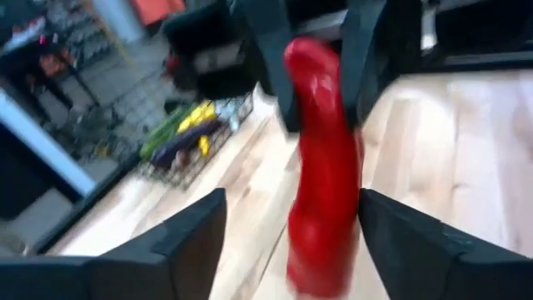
Tell the distance of the fingers tips to the long red pepper seen at (322, 234). (in millimeters)
Answer: 17mm
